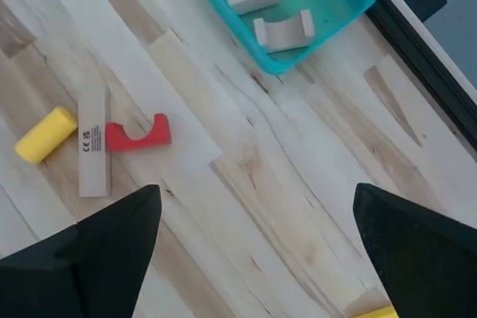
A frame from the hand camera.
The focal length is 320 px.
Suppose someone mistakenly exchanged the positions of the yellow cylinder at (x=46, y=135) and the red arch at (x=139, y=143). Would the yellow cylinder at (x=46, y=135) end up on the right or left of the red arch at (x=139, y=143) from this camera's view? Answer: right
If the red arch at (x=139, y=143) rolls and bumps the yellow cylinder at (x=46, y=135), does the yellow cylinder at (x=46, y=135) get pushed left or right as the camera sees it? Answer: left
